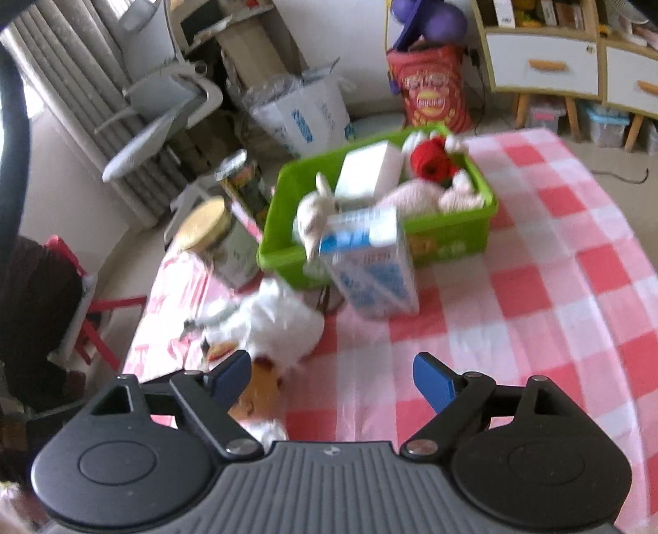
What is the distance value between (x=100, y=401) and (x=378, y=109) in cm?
146.2

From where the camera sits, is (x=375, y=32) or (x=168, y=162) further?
(x=168, y=162)

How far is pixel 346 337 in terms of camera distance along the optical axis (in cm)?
30.8

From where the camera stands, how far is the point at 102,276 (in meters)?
1.425

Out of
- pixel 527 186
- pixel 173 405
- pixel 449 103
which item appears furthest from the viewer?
pixel 449 103

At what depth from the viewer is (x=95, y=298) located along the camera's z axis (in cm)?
137.4

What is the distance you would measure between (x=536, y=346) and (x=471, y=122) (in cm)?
107.0

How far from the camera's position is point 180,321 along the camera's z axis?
0.436 meters

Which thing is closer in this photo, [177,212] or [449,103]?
[449,103]

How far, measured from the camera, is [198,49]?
92.0 centimetres

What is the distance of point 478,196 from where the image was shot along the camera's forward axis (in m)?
0.282

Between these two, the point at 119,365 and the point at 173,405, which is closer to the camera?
the point at 173,405

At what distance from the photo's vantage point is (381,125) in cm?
117.5

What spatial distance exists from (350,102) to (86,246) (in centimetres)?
161.6

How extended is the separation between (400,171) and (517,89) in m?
0.763

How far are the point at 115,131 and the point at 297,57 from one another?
993 millimetres

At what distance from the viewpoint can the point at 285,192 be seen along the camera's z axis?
41.8 centimetres

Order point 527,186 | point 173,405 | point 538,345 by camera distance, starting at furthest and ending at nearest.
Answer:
point 527,186 > point 538,345 > point 173,405

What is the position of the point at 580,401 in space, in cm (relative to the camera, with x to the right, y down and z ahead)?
(20.6, 9.7, 17.8)

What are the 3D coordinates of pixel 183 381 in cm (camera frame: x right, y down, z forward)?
(-4.5, 2.9, 8.2)

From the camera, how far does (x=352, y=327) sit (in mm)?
312

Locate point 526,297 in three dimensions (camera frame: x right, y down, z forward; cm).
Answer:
(18.8, 1.2, 25.3)

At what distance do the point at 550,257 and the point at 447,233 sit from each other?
0.121 metres
